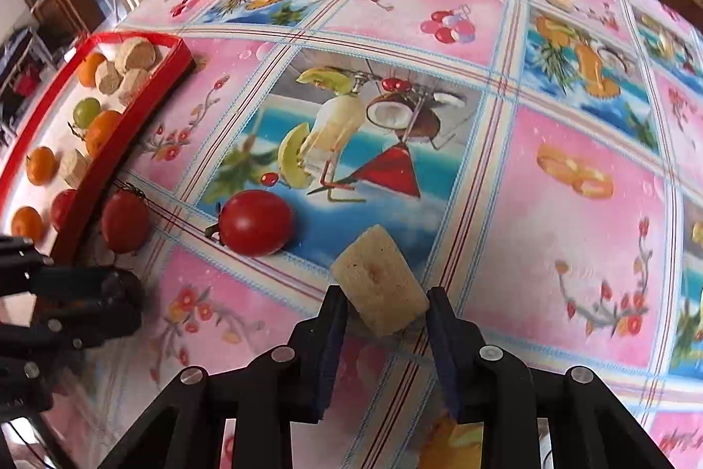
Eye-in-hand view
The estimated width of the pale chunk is 0.024 metres.
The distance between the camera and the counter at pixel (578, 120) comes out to 0.166 metres.
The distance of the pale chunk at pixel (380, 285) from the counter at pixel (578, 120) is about 0.165 metres.
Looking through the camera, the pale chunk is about 0.104 metres away.
